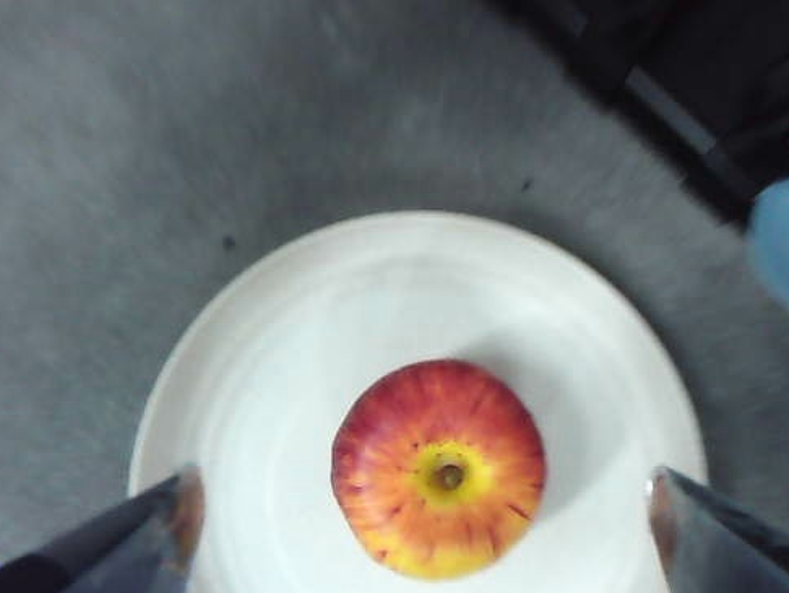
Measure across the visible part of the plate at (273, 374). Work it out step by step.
Physical span ~ 19.9 cm
Edge pixels: (130, 475), (703, 475)
Apparent span = 703 - 130 = 573 px
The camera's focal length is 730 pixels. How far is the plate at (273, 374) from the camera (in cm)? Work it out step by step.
Distance = focal length * physical span / apparent span = 730 * 19.9 / 573 = 25.4 cm
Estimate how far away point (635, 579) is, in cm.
26.0
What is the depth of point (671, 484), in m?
0.126
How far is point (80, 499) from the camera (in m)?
0.286
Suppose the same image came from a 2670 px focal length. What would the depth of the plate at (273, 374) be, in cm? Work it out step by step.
Distance = focal length * physical span / apparent span = 2670 * 19.9 / 573 = 92.7 cm
